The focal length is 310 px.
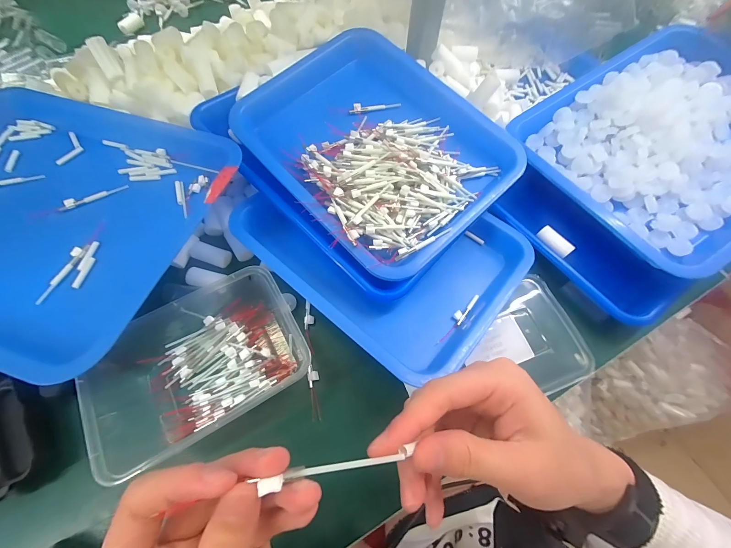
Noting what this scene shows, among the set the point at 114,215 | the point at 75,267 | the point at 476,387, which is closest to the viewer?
the point at 476,387

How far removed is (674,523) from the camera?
186 millimetres

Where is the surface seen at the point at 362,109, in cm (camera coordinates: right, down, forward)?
(-0.4, -20.1, 37.7)

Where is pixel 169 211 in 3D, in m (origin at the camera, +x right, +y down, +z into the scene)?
(-0.203, -0.065, 0.318)

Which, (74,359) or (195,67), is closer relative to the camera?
(74,359)

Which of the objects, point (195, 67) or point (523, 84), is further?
point (523, 84)

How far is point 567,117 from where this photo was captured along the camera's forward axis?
392 millimetres

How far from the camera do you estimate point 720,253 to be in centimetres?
30.0

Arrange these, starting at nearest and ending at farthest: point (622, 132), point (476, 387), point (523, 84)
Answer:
point (476, 387)
point (622, 132)
point (523, 84)

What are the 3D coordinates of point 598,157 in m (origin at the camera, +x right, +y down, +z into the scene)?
(0.279, -0.139, 0.368)

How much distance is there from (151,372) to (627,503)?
1.253 ft

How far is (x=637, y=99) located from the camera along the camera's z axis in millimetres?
372

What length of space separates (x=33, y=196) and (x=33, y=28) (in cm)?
49.4

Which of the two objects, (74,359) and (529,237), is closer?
(74,359)

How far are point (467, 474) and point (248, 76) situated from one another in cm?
44.8

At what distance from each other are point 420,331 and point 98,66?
0.49 m

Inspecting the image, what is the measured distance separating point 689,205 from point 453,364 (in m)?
0.33

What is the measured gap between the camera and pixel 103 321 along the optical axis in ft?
0.84

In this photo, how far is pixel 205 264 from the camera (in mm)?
350

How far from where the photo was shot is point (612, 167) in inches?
14.16

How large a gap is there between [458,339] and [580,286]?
0.503ft

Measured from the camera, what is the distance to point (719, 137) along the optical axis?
0.37m

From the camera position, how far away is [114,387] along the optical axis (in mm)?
289
